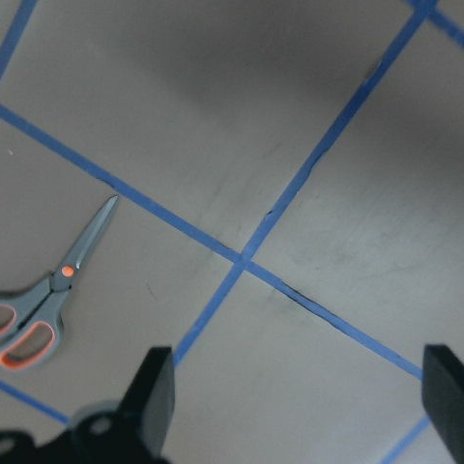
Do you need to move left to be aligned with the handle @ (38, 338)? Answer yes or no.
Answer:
yes
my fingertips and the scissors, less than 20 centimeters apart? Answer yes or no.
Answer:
no
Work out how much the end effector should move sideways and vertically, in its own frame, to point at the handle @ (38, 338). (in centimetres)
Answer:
left 21.3 centimeters / down 6.3 centimeters
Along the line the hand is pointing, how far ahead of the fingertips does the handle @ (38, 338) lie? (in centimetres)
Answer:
23.6 centimeters
